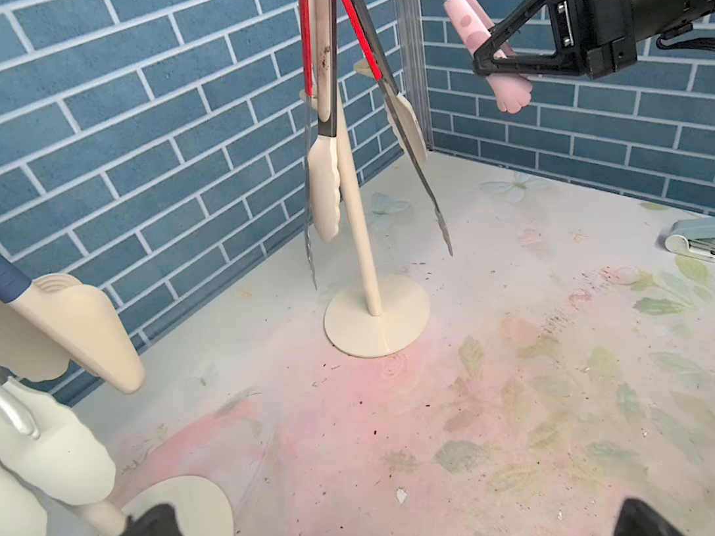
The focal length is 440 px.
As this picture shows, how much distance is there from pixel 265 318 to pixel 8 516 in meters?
0.373

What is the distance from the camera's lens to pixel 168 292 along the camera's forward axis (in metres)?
0.672

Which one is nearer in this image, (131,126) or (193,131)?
(131,126)

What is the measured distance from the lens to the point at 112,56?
0.523 metres

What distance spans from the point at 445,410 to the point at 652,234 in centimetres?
38.6

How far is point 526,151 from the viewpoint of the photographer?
2.681 feet

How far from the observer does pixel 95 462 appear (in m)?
0.275

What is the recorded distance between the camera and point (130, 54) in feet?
1.750

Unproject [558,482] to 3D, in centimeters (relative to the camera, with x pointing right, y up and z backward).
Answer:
(18.1, -18.0, -38.5)

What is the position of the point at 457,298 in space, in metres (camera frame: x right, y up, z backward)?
(0.132, -0.039, -0.569)

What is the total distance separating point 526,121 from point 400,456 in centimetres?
61.0

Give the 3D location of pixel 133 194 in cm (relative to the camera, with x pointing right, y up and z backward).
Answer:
(-28.3, 8.8, -59.0)

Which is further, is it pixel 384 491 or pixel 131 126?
pixel 131 126

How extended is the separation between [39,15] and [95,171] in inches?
6.10

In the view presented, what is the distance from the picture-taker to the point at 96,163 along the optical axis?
1.799ft

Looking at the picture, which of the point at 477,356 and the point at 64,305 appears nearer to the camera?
the point at 64,305

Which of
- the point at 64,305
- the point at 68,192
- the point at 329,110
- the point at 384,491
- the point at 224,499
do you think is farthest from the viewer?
the point at 68,192

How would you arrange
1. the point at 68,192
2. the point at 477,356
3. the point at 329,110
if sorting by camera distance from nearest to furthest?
the point at 329,110 → the point at 477,356 → the point at 68,192

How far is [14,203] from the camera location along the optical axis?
0.505 m

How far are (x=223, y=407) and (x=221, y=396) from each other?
0.017 meters

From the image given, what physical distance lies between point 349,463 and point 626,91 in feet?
2.090

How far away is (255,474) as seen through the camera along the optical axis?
458mm

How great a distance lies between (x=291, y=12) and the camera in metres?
0.657
